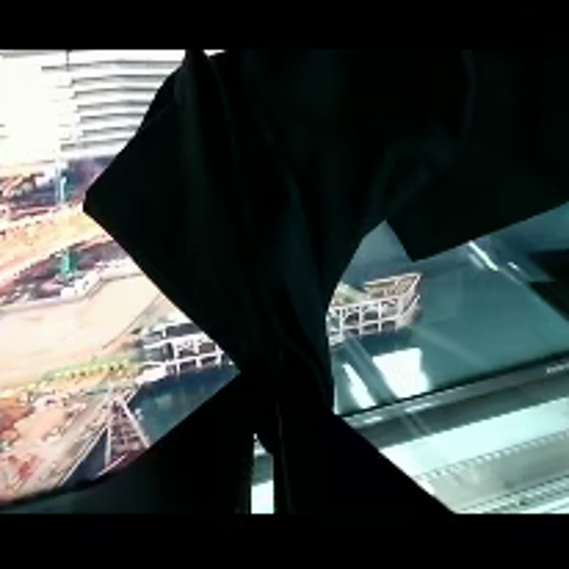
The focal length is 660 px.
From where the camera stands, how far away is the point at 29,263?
1.094ft

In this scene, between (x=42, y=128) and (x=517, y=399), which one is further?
(x=517, y=399)

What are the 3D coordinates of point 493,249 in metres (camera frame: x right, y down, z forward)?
(0.135, -0.022, 0.435)

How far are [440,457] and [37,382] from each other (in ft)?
0.986

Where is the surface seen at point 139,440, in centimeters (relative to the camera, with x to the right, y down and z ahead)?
(-9.0, 9.7, 40.8)

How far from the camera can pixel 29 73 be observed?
0.292m

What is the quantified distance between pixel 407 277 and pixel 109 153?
0.202m

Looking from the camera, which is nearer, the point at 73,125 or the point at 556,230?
the point at 73,125

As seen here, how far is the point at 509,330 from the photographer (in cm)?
47.7

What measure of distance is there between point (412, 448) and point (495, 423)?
6.8 cm

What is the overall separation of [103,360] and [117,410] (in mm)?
36

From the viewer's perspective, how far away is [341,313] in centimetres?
42.0

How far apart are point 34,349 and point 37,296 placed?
0.033 meters

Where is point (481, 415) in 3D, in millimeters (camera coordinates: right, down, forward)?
(148, 99, 503)

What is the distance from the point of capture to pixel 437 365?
0.469 metres

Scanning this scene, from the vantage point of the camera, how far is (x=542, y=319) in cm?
48.2

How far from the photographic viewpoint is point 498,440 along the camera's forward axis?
1.694ft

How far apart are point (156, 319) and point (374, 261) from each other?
13.7 cm

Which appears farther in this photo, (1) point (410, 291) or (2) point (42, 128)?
(1) point (410, 291)

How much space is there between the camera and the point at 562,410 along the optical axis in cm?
52.3

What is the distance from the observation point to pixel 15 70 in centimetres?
29.0
